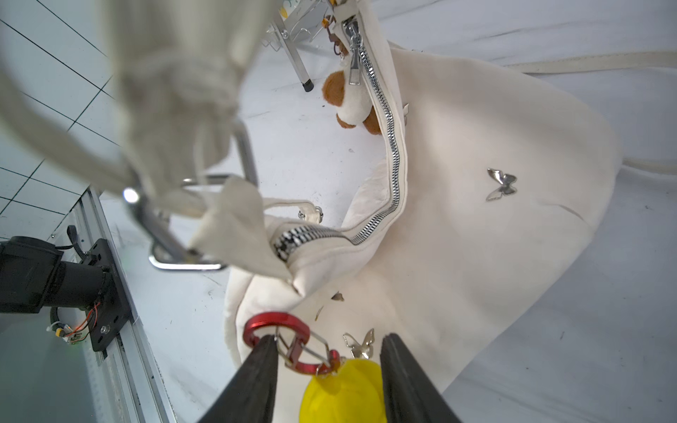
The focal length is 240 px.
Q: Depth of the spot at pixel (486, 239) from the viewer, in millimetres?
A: approx. 208mm
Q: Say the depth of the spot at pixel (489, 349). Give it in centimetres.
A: approx. 18.7cm
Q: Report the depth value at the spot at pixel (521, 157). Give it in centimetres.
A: approx. 21.8cm
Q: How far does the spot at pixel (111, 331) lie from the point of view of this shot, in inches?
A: approx. 14.0in
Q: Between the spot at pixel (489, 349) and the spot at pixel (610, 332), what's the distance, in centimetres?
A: approx. 7.7cm
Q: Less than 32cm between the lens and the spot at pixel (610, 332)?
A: yep
